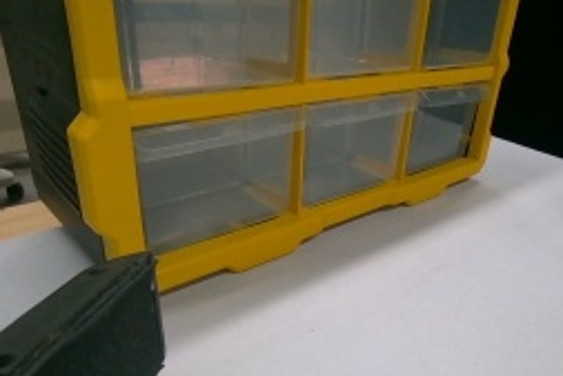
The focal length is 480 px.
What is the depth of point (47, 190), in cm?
32.6
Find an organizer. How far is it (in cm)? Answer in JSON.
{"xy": [250, 105], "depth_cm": 28.7}
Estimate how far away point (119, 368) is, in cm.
7.8
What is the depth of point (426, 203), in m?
0.46
